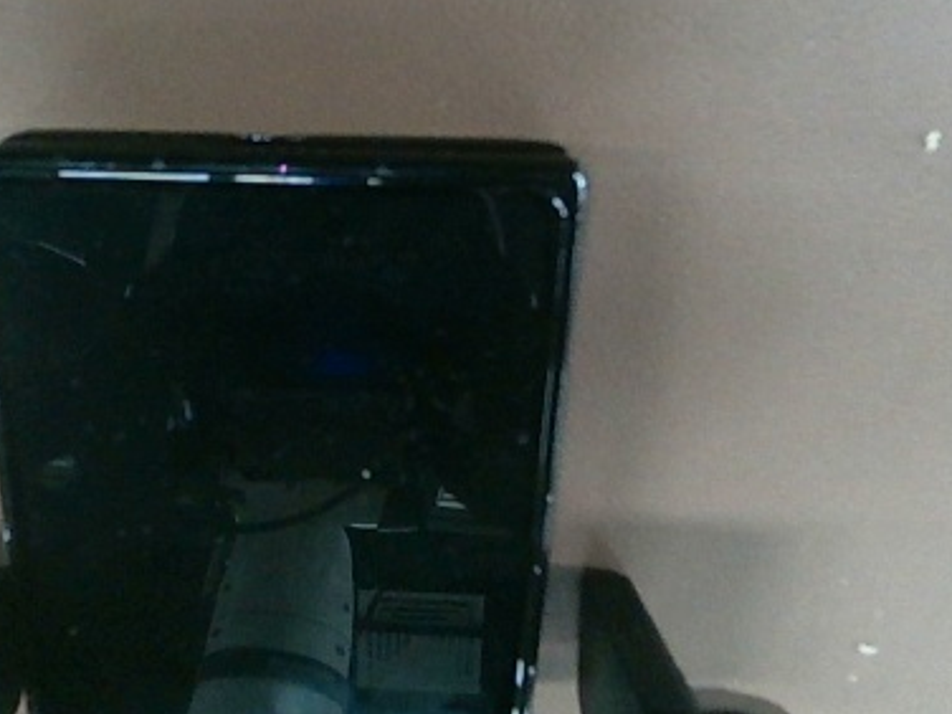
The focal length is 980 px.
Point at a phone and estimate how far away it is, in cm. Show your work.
Location: (274, 353)
Opposite edges: (1, 488), (550, 488)
Apparent size = 550 − 1 = 549 px
Real size ≈ 6.9 cm
Distance from the camera = focal length × real size / apparent size = 980 × 6.9 / 549 = 12.3 cm
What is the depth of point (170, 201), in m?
0.11
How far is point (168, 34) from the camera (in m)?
0.11
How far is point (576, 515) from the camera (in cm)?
13.8
